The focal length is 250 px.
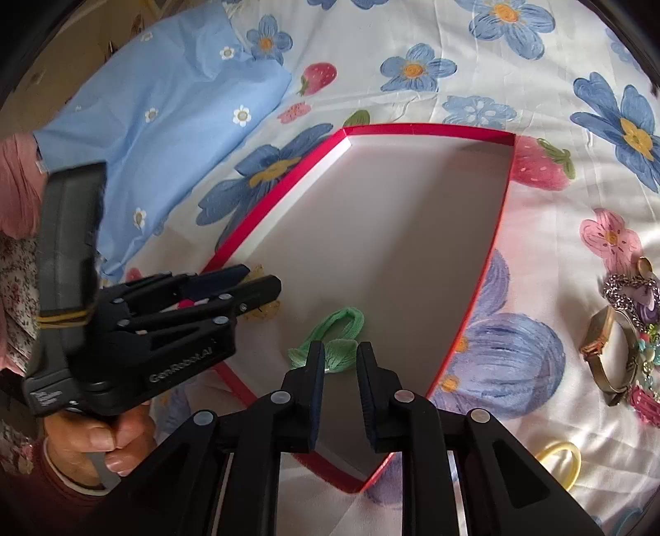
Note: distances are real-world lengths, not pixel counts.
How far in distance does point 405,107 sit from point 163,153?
19.54 inches

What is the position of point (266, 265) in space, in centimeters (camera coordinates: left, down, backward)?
(6.3, -1.6, -22.6)

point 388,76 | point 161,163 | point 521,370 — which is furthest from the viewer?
point 161,163

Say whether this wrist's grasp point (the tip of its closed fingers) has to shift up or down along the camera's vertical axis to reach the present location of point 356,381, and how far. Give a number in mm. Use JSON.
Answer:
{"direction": "down", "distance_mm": 20}

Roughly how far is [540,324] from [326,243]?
6.81 inches

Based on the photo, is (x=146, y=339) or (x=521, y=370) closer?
(x=146, y=339)

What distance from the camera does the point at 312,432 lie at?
0.07 metres

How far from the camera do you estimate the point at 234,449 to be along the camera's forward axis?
62 millimetres

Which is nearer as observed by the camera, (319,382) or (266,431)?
(266,431)

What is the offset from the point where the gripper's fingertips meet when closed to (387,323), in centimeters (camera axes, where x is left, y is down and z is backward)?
(-3.1, -1.2, -2.0)

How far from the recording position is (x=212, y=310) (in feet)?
0.39

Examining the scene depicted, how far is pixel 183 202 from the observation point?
0.42m

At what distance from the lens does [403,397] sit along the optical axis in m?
0.07

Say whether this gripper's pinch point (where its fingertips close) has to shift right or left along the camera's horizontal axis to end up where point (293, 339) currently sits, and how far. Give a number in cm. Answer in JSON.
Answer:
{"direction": "left", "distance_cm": 2.9}

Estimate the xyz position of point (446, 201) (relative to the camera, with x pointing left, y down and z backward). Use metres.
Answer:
(-0.090, -0.066, -0.184)

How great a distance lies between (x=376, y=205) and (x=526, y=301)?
0.14 metres

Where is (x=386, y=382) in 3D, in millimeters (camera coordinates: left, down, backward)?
(-19, 37, -88)

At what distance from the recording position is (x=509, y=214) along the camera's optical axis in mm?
163

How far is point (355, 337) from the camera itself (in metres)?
0.15

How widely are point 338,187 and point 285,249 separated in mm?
88

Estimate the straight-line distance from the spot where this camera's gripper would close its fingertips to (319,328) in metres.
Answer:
0.03

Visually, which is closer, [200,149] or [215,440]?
[215,440]

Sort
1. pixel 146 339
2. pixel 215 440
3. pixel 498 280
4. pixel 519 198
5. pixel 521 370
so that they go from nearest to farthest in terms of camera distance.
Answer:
pixel 215 440 → pixel 146 339 → pixel 521 370 → pixel 498 280 → pixel 519 198

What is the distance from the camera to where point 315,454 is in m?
0.10

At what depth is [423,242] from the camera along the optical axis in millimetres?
172

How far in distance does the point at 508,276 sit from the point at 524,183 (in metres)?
0.13

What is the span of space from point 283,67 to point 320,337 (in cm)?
68.2
